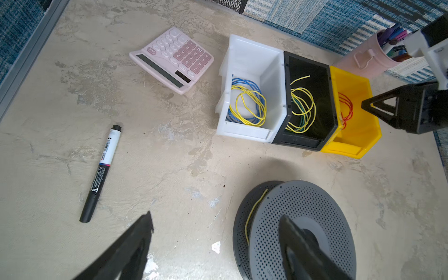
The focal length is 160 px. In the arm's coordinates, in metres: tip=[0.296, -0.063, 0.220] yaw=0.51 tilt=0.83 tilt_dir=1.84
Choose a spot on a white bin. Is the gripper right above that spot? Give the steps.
White bin: pixel (252, 53)
Spot straight below the gripper: (184, 204)
Gap right in the picture ≈ 0.119 m
Gap up in the picture ≈ 0.278 m
Picture right, in the arm's axes = (cos(yaw), sin(yaw)) = (cos(0.51), sin(0.51)) = (0.873, 0.488)
Picture up, in the arm's axes = (-sin(yaw), cos(yaw)) = (-0.488, 0.873)
Move = gap right × picture right + gap up × picture up = 0.119 × (0.873, 0.488) + 0.278 × (-0.488, 0.873) = (-0.032, 0.301) m
Target = tip + move = (0.296, -0.063) + (-0.032, 0.301) = (0.264, 0.238) m
Length of the move = √((-0.032)² + 0.301²) = 0.303 m
Lined up (within 0.02 m)? 0.303 ≥ 0.02, so no
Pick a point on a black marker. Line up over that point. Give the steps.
Black marker: pixel (101, 173)
Spot straight below the gripper: (184, 204)
Gap right in the picture ≈ -0.134 m
Gap up in the picture ≈ 0.047 m
Picture right, in the arm's axes = (cos(yaw), sin(yaw)) = (cos(0.51), sin(0.51)) = (0.873, 0.488)
Picture up, in the arm's axes = (-sin(yaw), cos(yaw)) = (-0.488, 0.873)
Move = gap right × picture right + gap up × picture up = -0.134 × (0.873, 0.488) + 0.047 × (-0.488, 0.873) = (-0.140, -0.024) m
Target = tip + move = (0.296, -0.063) + (-0.140, -0.024) = (0.156, -0.087) m
Length of the move = √((-0.140)² + (-0.024)²) = 0.142 m
Lined up before moving (within 0.02 m)? 0.142 ≥ 0.02, so no
